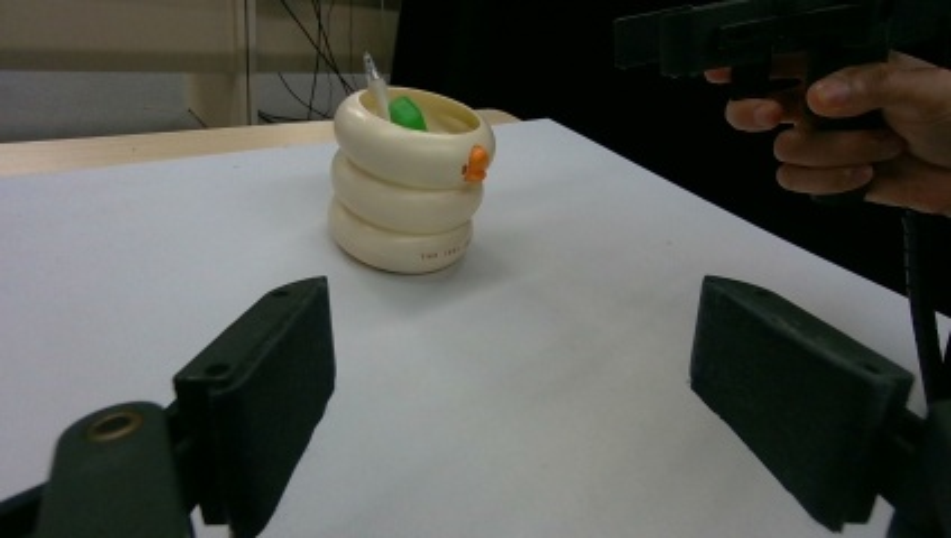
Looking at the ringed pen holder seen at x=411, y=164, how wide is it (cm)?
9.3 centimetres
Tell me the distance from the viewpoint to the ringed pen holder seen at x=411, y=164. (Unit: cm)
27.6 centimetres
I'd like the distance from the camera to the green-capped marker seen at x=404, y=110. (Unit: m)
0.282 metres
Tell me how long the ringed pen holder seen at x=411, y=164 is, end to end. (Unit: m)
0.131 metres
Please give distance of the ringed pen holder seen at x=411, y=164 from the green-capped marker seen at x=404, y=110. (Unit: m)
0.033 metres
